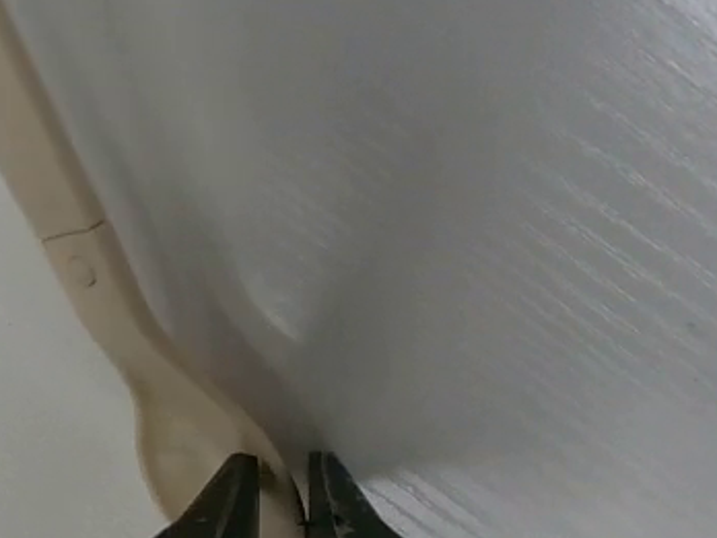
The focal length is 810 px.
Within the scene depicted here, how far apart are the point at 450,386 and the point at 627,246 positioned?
0.04 meters

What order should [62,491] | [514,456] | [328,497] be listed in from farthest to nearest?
[62,491] > [514,456] > [328,497]

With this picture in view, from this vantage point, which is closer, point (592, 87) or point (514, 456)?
point (592, 87)

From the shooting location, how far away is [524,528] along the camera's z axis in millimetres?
140

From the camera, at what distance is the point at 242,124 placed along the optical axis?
0.12m

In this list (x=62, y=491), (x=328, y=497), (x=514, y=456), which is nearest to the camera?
(x=328, y=497)

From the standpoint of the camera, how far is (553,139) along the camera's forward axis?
0.12 meters

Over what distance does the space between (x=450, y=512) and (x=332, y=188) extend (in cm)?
6.1

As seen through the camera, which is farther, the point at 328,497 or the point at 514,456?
the point at 514,456

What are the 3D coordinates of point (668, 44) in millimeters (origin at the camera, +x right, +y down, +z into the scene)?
(40, -29, 112)

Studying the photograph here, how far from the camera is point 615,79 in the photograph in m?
0.11

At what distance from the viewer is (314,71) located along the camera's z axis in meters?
0.12

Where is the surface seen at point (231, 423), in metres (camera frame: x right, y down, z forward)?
(-0.022, 0.027, 0.139)

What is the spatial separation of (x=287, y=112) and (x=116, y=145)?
1.15 inches

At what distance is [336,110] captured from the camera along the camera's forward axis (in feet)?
0.40

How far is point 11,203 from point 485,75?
0.08 m

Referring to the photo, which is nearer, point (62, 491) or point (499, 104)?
point (499, 104)

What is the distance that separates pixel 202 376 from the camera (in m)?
0.14

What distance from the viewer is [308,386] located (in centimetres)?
13.7

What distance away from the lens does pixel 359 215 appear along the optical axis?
0.13 meters

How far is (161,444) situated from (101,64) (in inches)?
2.65

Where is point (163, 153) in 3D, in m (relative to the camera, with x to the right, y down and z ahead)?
(-0.031, -0.018, 0.128)
